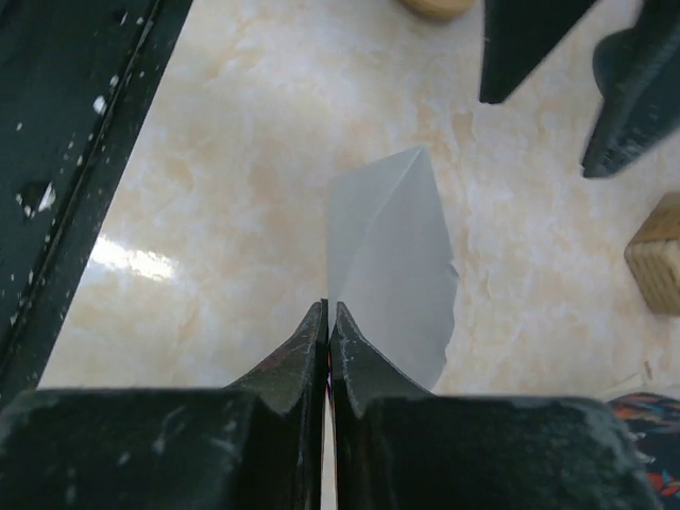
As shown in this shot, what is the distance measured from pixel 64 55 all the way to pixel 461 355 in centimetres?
35.5

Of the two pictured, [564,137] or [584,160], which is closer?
[584,160]

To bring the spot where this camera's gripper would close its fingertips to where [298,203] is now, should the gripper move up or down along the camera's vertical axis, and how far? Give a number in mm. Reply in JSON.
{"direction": "up", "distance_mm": 60}

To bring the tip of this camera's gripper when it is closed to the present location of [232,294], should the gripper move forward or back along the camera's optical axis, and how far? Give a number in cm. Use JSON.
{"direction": "forward", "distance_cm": 12.6}

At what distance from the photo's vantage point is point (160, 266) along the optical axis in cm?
25.7

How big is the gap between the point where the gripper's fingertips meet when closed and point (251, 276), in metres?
0.144

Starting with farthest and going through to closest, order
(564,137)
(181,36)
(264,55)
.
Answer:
(564,137) → (264,55) → (181,36)

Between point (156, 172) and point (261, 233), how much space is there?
7.6 cm

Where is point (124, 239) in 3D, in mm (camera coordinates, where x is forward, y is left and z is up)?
(249, 129, 11)

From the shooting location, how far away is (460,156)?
1.247 ft

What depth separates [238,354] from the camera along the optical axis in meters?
0.274

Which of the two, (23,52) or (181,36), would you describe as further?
(181,36)

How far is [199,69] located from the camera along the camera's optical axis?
27.7cm

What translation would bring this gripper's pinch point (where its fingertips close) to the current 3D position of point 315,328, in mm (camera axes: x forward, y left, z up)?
(-33, 3, 1)

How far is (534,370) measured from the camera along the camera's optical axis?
40.2cm

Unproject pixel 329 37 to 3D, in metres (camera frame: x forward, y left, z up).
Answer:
(0.326, 0.008, 0.174)

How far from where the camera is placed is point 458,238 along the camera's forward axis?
370 mm

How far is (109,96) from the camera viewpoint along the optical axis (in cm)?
25.0

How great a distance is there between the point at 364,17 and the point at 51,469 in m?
0.383

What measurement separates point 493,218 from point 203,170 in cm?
26.4

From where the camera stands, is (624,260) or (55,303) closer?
(55,303)

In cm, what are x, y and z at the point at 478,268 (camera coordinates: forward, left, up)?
(37.9, -12.6, -0.9)

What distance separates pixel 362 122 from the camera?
1.095 ft

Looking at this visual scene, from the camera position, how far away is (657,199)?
0.534 meters

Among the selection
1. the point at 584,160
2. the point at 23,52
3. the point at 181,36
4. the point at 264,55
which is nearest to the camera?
the point at 584,160

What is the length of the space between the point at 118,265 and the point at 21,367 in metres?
0.071

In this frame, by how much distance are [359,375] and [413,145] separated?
302mm
